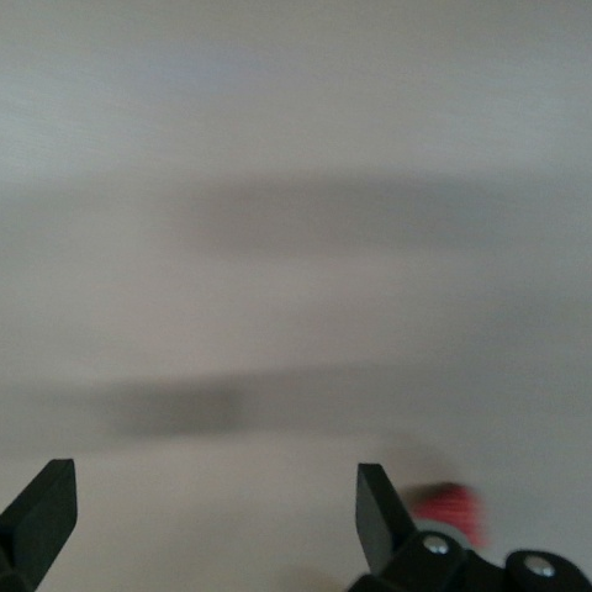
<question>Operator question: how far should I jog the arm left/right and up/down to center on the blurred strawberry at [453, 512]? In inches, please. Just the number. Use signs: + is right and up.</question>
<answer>[+4.1, -1.8]</answer>
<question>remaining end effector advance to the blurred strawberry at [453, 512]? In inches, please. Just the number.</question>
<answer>1.9</answer>
